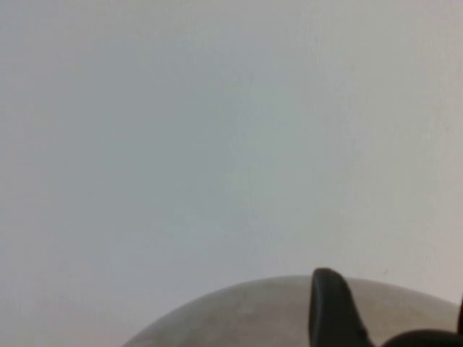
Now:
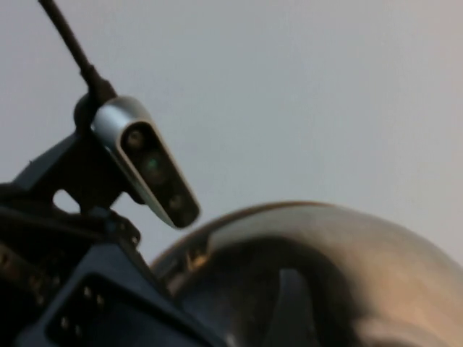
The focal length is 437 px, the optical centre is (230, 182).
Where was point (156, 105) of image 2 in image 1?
out of view
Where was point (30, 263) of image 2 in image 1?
out of view
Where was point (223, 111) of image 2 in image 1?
[76, 26]
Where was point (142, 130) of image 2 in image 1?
moved
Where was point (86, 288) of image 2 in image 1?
out of view
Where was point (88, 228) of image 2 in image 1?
moved
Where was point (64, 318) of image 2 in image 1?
out of view
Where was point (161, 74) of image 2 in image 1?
out of view
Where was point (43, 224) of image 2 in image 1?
out of view
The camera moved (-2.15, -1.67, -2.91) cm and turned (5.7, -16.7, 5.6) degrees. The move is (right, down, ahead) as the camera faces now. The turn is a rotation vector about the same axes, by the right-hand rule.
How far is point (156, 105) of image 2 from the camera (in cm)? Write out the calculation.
Same point in image 1: out of view, so can't triangulate
Depth ≈ 48.1 cm
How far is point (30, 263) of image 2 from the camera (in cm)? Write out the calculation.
Same point in image 1: out of view, so can't triangulate
Depth ≈ 14.8 cm
